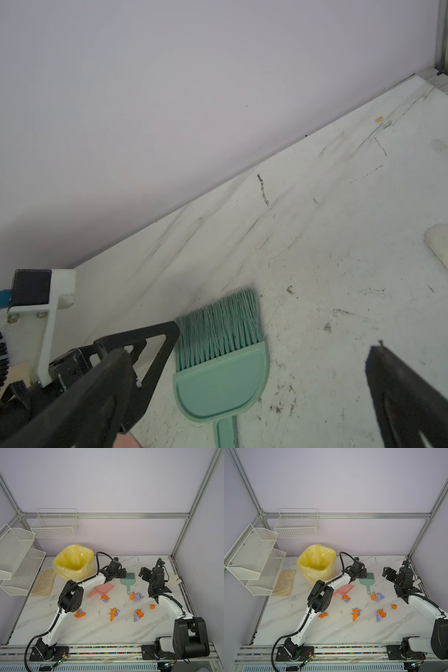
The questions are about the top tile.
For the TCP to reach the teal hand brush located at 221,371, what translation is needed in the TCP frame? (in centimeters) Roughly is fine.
left by 2, down by 19, forward by 12

